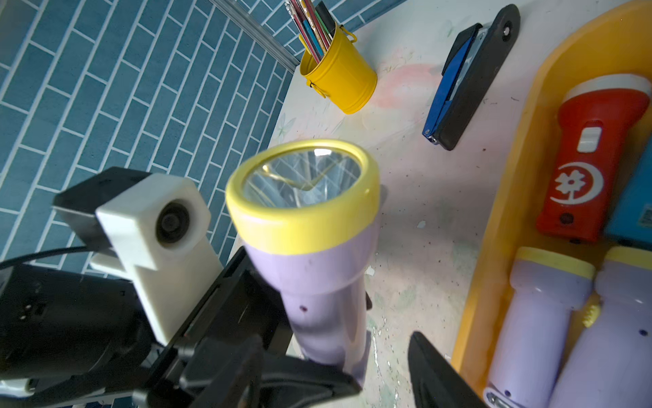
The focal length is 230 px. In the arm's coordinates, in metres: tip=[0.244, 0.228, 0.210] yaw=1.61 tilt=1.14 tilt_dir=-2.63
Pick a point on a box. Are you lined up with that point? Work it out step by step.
Box: pixel (511, 176)
Where the gripper would land, going straight down: (360, 342)
Error right in the image ≈ 0.072 m
Error up in the image ≈ 0.106 m
Image right, in the arm's axes = (cos(yaw), sin(yaw)) = (cos(1.61), sin(1.61)) = (-0.039, 0.999)
Image up, in the arm's axes = (-sin(yaw), cos(yaw)) = (-0.999, -0.039)
Move = error right * image right + error up * image up = 0.072 * (-0.039, 0.999) + 0.106 * (-0.999, -0.039) = (-0.109, 0.068) m
New position = tip + move = (0.244, 0.228) + (-0.109, 0.068) = (0.135, 0.296) m
Length of the move = sqrt((-0.109)^2 + 0.068^2) = 0.128 m
Lined up (within 0.02 m)? 0.128 >= 0.02, so no
